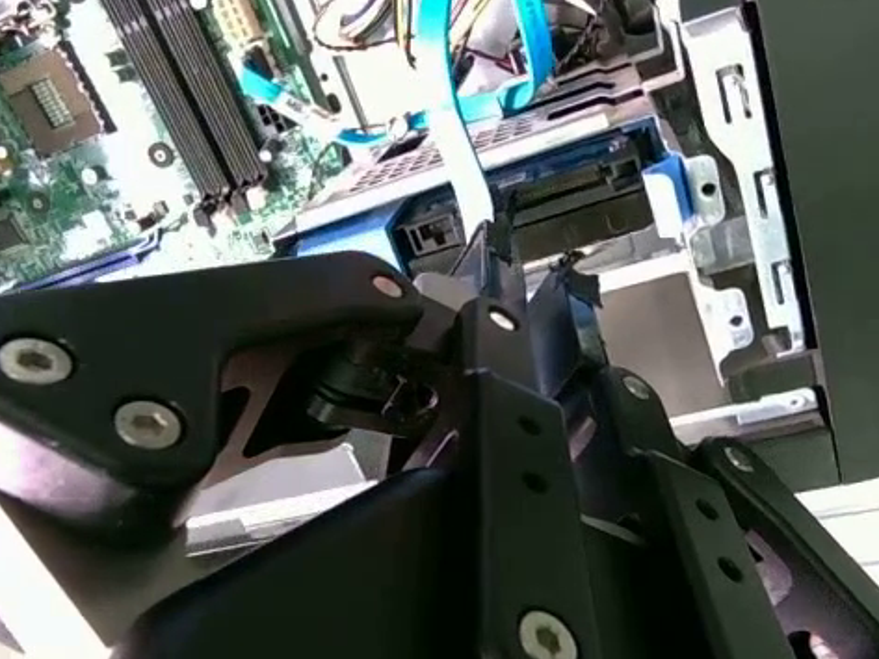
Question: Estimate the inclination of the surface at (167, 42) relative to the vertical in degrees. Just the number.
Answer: 85

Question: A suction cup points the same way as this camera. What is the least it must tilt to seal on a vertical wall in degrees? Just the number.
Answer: 63

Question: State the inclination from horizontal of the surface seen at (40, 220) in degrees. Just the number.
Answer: 4

